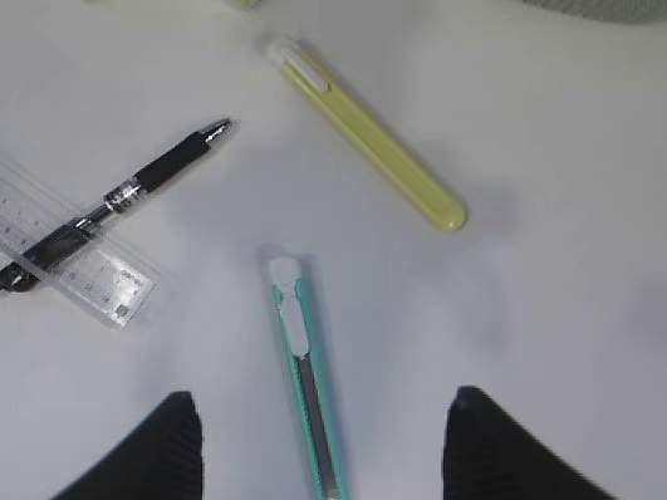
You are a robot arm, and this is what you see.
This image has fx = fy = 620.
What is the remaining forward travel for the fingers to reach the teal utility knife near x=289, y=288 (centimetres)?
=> 16.5 centimetres
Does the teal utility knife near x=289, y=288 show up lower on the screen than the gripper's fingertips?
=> No
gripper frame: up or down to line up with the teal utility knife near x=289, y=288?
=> Down
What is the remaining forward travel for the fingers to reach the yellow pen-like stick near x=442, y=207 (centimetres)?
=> 18.0 centimetres
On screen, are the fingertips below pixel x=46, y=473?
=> No
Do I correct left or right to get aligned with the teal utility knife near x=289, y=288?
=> Left
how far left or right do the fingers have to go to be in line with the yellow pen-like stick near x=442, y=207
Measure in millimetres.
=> Right: 63 millimetres
